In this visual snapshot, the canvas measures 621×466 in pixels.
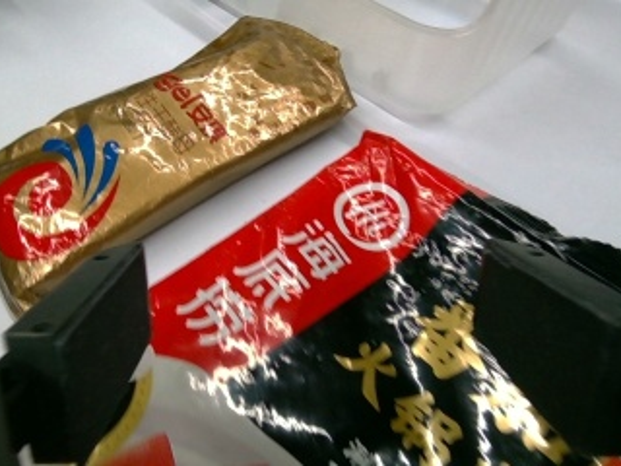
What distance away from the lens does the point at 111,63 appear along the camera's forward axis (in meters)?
0.249

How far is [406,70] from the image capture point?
19.0 centimetres

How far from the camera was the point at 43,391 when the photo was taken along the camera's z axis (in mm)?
58

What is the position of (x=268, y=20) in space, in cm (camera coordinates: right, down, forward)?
(-2.2, -11.2, 22.0)

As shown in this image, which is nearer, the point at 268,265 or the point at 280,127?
the point at 268,265

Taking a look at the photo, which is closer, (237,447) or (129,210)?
(237,447)

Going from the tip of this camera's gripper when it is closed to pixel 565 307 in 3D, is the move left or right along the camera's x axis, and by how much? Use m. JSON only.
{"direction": "right", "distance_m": 0.041}

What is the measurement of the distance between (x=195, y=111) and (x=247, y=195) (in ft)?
0.141

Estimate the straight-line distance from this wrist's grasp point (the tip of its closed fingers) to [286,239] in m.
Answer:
0.028

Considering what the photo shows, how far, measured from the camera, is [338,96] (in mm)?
198

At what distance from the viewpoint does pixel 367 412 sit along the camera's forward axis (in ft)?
0.380

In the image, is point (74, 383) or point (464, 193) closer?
point (74, 383)

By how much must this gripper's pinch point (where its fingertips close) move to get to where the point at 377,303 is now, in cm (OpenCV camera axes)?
(2.1, 1.6, 2.3)

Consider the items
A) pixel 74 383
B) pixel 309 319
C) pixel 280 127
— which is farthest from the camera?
pixel 280 127

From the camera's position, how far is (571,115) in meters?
0.221

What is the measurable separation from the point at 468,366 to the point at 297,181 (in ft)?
0.355

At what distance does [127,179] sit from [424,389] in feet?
0.429

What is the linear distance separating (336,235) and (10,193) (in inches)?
5.09

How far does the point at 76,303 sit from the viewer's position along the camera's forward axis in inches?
2.56

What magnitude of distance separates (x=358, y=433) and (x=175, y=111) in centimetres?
14.3

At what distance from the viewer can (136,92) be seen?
0.590ft

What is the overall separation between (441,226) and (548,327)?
7.4 centimetres

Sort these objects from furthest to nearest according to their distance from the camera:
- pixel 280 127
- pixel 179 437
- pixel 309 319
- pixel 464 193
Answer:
pixel 280 127
pixel 464 193
pixel 309 319
pixel 179 437

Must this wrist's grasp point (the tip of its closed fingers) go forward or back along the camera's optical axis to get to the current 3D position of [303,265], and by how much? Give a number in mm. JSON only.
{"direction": "forward", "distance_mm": 22}

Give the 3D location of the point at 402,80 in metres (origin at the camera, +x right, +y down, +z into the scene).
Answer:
(0.042, -0.070, 0.196)

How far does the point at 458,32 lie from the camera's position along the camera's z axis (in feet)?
0.546

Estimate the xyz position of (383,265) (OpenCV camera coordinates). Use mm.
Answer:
(24, 11, 144)
